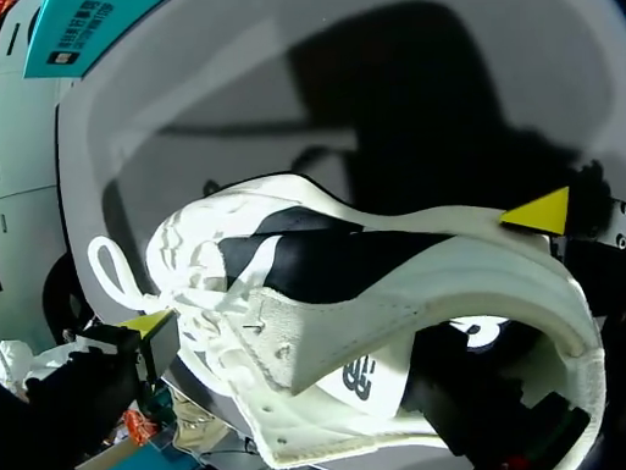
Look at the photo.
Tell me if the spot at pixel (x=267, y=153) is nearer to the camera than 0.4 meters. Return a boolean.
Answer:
True
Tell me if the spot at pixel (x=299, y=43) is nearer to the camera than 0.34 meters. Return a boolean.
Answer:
True
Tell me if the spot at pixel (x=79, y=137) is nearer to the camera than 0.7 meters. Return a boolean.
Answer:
True
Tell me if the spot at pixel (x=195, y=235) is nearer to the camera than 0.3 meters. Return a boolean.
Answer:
True
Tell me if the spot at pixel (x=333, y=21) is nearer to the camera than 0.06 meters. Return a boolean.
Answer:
False
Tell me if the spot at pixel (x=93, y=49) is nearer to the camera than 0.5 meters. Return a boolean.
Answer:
True
